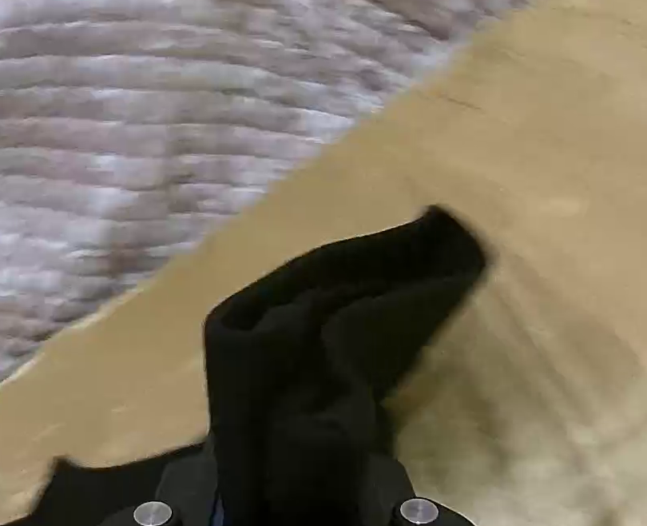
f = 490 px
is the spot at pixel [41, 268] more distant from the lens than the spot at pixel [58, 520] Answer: yes
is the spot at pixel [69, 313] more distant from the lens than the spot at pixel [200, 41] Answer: yes
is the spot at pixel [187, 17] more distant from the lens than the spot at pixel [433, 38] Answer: no
